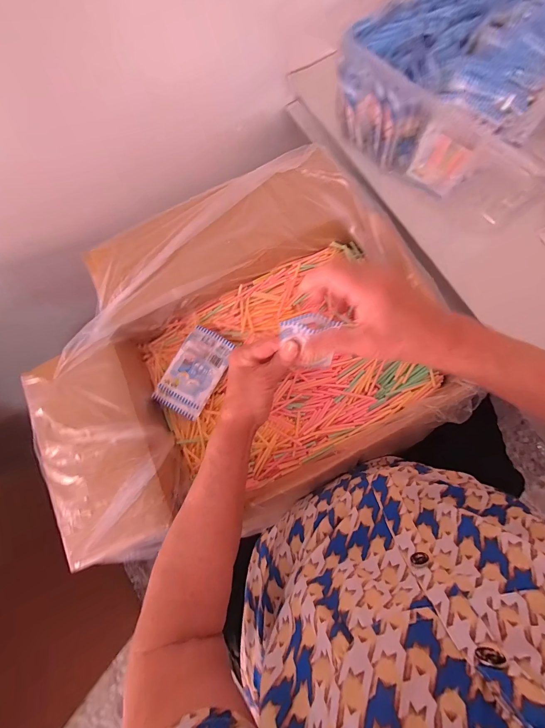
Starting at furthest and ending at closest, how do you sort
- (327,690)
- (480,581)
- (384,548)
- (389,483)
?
(389,483)
(384,548)
(480,581)
(327,690)

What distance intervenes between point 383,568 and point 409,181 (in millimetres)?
483

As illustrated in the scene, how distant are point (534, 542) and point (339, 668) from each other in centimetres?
18.0

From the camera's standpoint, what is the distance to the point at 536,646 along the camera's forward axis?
17.7 cm

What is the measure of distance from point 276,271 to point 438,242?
24.7 centimetres

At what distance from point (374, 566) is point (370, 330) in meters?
0.202

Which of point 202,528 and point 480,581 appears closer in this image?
point 480,581

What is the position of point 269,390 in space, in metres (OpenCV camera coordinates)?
(-0.003, 0.030, 0.350)

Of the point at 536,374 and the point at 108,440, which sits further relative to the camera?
the point at 108,440

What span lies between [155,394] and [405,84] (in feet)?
1.563

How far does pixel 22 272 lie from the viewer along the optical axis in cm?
91.4

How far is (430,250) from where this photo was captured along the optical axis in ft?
1.582

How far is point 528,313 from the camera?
0.442 m

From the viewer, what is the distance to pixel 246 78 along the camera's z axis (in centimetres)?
52.5

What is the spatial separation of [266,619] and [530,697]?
219 mm

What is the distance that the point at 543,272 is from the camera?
1.408 feet

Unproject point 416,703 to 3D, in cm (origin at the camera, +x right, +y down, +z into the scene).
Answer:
(7.8, 18.3, 16.9)

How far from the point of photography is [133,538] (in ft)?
1.131

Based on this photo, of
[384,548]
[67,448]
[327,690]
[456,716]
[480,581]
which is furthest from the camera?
[67,448]

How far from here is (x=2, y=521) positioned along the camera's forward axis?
0.630m

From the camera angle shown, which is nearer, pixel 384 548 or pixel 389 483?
pixel 384 548

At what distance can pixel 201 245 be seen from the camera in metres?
0.421

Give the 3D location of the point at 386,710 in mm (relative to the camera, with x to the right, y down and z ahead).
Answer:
(60, 183, 166)
